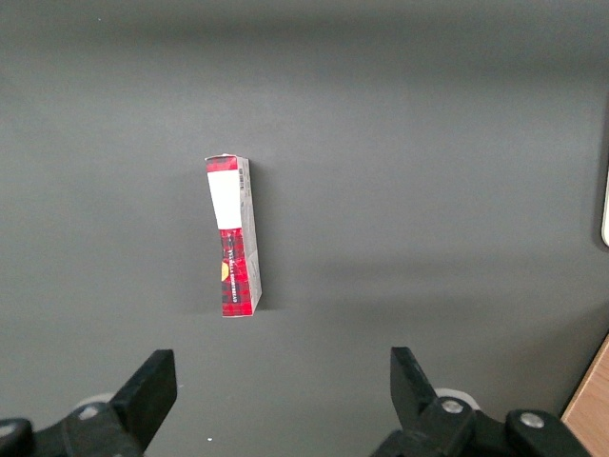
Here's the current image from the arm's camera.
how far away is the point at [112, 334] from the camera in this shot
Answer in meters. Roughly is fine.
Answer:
0.57 meters
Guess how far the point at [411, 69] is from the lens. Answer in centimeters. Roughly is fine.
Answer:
49 centimeters
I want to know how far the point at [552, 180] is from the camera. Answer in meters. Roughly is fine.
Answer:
0.52 meters
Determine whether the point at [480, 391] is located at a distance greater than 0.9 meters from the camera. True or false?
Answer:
false
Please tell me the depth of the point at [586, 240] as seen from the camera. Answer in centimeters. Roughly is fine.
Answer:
54 centimeters
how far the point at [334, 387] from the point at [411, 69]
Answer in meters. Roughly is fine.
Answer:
0.48 meters
